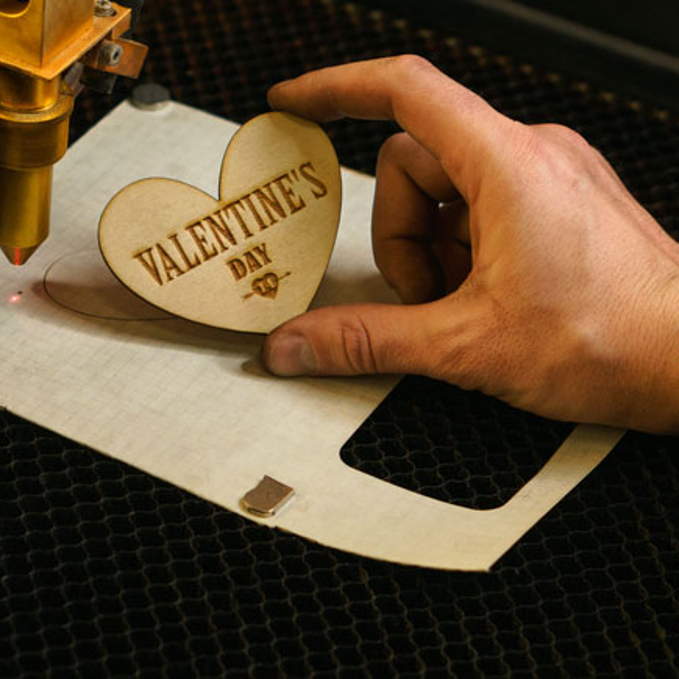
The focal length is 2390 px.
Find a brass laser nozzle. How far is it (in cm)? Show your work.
Position in the image: (22, 155)
Edges: (19, 264), (24, 74)
Apparent span = sqrt((24 - 19)**2 + (264 - 74)**2) = 190 px
Actual span ~ 5.4 cm
Depth = focal length * actual span / apparent span = 2390 * 5.4 / 190 = 67.9 cm
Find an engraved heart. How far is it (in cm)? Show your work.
Position in the image: (233, 230)
Edges: (124, 283), (342, 177)
Apparent span = sqrt((342 - 124)**2 + (283 - 177)**2) = 242 px
Actual span ~ 7.3 cm
Depth = focal length * actual span / apparent span = 2390 * 7.3 / 242 = 72.1 cm
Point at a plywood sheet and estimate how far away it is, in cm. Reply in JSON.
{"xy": [194, 367], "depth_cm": 71.1}
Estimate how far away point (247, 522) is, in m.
0.667
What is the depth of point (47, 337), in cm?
71.4
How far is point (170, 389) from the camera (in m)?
0.702
